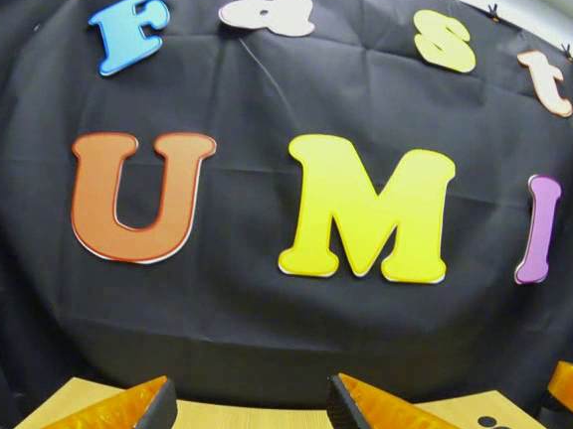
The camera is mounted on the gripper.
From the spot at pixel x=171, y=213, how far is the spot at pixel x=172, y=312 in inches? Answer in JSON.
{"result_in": 8}
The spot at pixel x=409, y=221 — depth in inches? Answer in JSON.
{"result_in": 23}
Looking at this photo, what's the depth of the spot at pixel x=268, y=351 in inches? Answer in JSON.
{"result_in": 22}
